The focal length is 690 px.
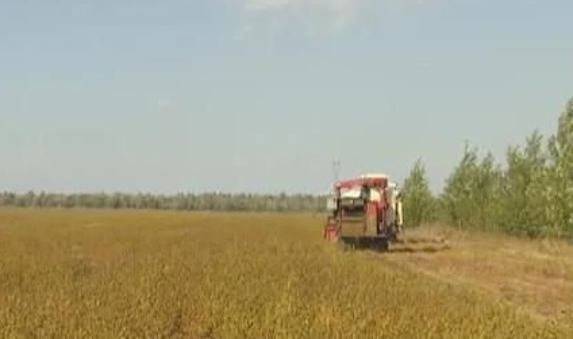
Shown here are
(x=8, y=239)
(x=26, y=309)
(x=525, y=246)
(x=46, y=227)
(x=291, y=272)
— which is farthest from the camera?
(x=46, y=227)

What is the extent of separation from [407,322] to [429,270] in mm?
10050

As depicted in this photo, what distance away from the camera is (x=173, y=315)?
7848 mm

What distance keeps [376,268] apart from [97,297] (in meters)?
7.00

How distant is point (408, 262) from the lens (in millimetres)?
19313

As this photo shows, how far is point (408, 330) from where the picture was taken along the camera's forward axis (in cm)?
700

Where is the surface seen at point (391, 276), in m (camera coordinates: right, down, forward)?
(1.92, 1.97, 12.85)

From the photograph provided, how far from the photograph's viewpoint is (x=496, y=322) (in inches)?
303

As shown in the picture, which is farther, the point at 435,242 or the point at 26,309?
the point at 435,242

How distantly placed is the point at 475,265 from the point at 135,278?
1097cm

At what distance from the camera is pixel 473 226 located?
35.3 metres

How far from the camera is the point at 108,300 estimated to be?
8.65m

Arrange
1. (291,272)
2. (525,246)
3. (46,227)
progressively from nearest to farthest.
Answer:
(291,272), (525,246), (46,227)

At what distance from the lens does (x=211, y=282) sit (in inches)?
412

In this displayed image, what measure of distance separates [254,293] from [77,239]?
1555cm

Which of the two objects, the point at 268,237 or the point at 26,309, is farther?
the point at 268,237

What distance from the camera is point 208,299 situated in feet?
29.0

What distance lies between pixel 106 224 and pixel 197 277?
2745 centimetres

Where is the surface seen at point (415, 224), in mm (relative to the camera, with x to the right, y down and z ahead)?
(8411, 3644, 45864)

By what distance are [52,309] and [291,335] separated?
10.0ft

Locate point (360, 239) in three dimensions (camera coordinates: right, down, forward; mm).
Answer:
(2438, 2344, 23181)

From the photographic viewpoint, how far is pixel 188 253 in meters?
17.6

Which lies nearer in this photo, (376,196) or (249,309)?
(249,309)
